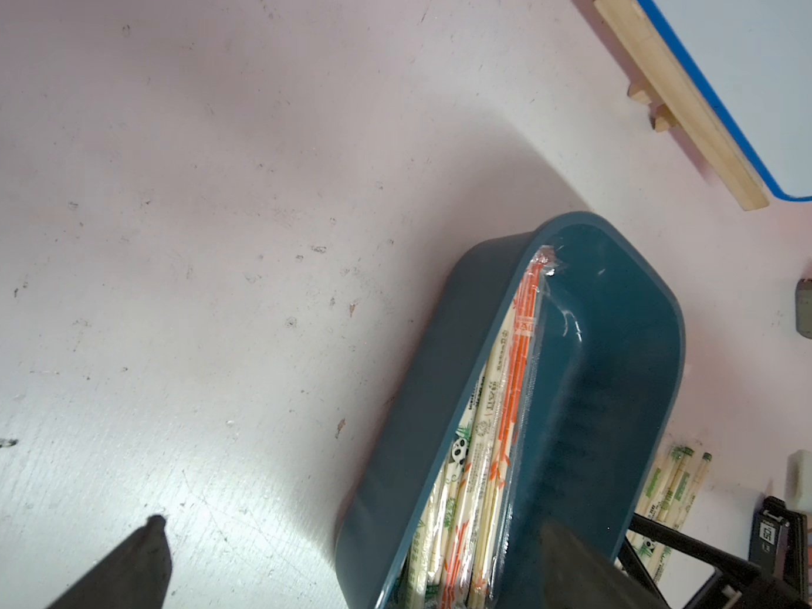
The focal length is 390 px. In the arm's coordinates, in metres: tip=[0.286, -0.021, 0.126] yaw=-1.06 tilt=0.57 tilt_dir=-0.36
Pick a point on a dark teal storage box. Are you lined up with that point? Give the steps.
Dark teal storage box: pixel (612, 337)
Where the gripper would land: (249, 411)
Offset right in the image ~ 0.240 m
Offset up in the image ~ 0.024 m
Image right, in the arm's axes = (cos(yaw), sin(yaw)) = (cos(-1.06), sin(-1.06)) = (0.489, -0.872)
Image up, in the arm's axes = (-sin(yaw), cos(yaw)) = (0.872, 0.489)
Move = offset right * image right + offset up * image up = 0.240 * (0.489, -0.872) + 0.024 * (0.872, 0.489) = (0.138, -0.198) m
New position = tip + move = (0.286, -0.021) + (0.138, -0.198) = (0.424, -0.219) m
Length of the move = sqrt(0.138**2 + (-0.198)**2) = 0.241 m
Lined up (within 0.02 m)? 0.241 >= 0.02, so no
